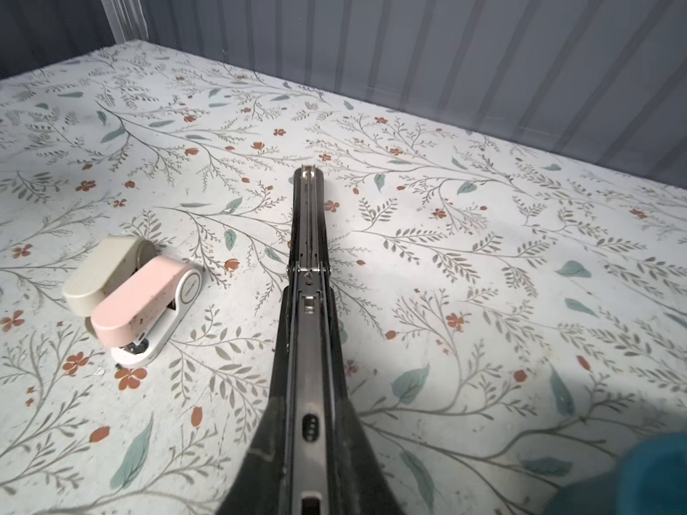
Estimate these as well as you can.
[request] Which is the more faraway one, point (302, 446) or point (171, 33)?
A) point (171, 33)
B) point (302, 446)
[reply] A)
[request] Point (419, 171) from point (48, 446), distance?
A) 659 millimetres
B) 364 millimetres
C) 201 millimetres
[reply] B)
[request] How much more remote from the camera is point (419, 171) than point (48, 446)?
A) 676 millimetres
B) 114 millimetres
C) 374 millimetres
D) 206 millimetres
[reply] D)
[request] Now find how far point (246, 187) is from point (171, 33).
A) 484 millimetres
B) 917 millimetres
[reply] A)
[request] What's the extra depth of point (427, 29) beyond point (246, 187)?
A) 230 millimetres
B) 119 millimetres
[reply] B)
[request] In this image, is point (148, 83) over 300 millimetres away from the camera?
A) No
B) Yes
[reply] B)
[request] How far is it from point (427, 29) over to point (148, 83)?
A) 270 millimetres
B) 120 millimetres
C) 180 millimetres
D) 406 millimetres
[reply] D)
